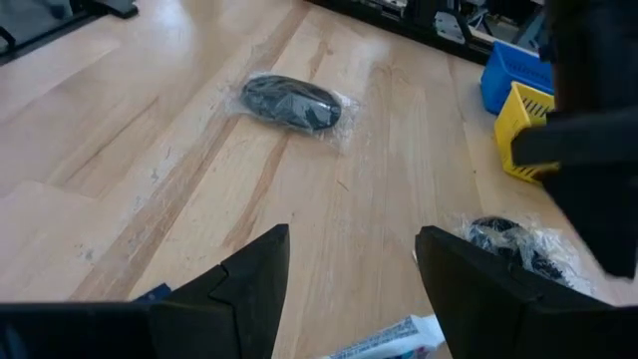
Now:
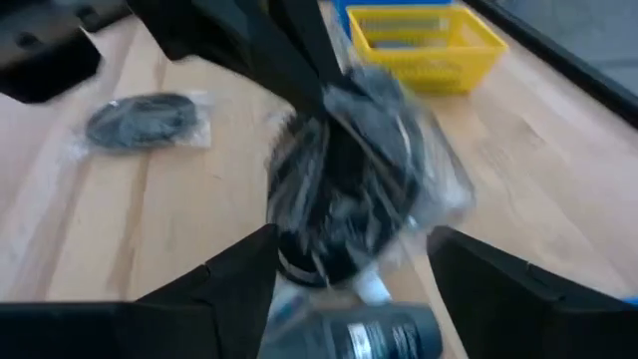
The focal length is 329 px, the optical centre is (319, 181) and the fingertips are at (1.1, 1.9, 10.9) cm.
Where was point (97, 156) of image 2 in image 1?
[245, 117]
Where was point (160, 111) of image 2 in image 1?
[314, 102]
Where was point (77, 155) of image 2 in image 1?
[229, 109]
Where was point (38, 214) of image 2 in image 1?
[183, 149]
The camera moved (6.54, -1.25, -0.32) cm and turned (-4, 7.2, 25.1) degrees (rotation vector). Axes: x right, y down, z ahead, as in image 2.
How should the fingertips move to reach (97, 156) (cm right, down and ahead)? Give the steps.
Same point in image 1: (245, 117)
Lens distortion: small
Without the rotation = (245, 117) rotated by (4, -7.2, -25.1) degrees = (173, 139)
Parallax in x = 173 - 97 = 76 px
Pixels from centre = 173 - 319 = -146 px
Depth = (focal length * move right - pixels from centre * move ahead) / parallax = (329 * 6.54 - (-146) * (-0.32)) / 76 = (2151.66 - 46.72) / 76 = 2104.94 / 76 = 27.7 cm
Right of the camera: about -19.0 cm
Down from the camera: about -2.2 cm
From the fingertips = (right, down, depth) - fingertips = (-19.0, -2.2, 27.7) - (1.1, 1.9, 10.9) = (-20.1, -4.1, 16.8) cm
Between the fingers? no
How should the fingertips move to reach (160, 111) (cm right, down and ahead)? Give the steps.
Same point in image 1: (314, 102)
Lens distortion: small
Without the rotation = (314, 102) rotated by (4, -7.2, -25.1) degrees = (234, 96)
Parallax in x = 234 - 160 = 74 px
Pixels from centre = 234 - 319 = -85 px
Depth = (focal length * move right - pixels from centre * move ahead) / parallax = (329 * 6.54 - (-85) * (-0.32)) / 74 = (2151.66 - 27.2) / 74 = 2124.46 / 74 = 28.7 cm
Right of the camera = (x - centre x) * depth / focal length = (160 - 319) * 28.7 / 329 = -13.9 cm
Down from the camera = (y - centre y) * depth / focal length = (111 - 181) * 28.7 / 329 = -6.1 cm
From the fingertips = (right, down, depth) - fingertips = (-13.9, -6.1, 28.7) - (1.1, 1.9, 10.9) = (-15.0, -8.0, 17.8) cm
Between the fingers? no
